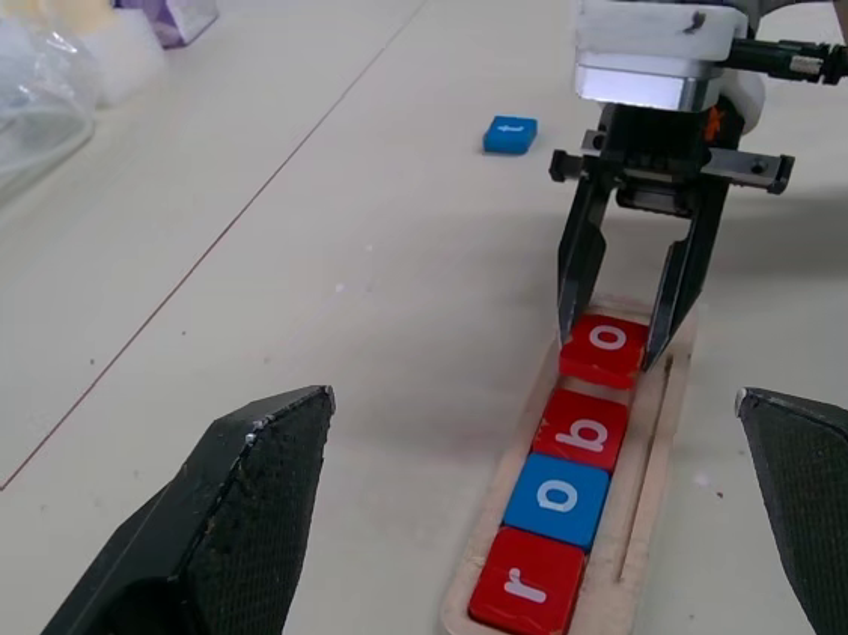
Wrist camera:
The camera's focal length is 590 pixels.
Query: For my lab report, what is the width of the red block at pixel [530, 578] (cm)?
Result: 3.1
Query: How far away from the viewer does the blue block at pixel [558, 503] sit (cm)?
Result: 20.8
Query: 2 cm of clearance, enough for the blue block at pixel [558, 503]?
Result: No
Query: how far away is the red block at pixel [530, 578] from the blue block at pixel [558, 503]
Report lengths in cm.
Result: 2.9
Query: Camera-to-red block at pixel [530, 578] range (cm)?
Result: 19.2
